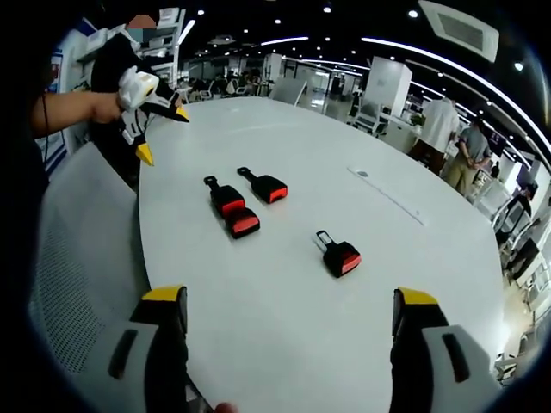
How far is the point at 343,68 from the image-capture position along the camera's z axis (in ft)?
15.816

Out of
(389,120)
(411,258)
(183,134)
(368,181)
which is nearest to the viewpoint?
(411,258)

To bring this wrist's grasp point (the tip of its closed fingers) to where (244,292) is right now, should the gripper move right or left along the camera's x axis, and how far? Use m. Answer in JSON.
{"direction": "left", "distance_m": 0.056}

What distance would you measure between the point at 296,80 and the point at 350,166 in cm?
141.8

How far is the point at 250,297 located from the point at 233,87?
5741mm

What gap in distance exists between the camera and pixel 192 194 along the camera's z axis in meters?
0.371

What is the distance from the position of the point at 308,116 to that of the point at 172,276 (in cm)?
116.1

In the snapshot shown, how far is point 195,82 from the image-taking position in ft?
13.212

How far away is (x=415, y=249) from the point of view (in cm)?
32.2

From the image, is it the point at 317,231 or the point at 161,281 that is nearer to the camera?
the point at 161,281

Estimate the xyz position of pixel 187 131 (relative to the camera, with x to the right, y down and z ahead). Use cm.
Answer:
(-42.7, -35.5, 68.8)

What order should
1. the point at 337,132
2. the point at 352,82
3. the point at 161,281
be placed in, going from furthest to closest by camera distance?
the point at 352,82 → the point at 337,132 → the point at 161,281

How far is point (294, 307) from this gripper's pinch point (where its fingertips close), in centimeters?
12.1

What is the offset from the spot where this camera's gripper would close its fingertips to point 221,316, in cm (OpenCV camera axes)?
(-8.3, 7.7, 7.4)

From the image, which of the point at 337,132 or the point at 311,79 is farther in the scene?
the point at 311,79

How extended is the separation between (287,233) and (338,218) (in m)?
0.118

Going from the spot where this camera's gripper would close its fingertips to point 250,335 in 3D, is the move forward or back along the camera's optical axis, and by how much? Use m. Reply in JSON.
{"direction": "forward", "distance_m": 0.060}

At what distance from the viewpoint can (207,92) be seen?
3945 mm

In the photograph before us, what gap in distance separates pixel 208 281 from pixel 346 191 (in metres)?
0.376

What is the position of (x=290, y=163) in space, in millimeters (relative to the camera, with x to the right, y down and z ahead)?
(25, -134, 519)

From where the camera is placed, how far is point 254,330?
19.1cm

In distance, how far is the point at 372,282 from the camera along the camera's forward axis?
25.9 centimetres

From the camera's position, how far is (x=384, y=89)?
3.565 m

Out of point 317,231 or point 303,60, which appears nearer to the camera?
point 317,231

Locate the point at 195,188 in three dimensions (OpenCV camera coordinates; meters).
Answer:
(-0.202, -0.051, 0.388)

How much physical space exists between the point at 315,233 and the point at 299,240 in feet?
0.119

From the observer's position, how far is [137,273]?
22.7 centimetres
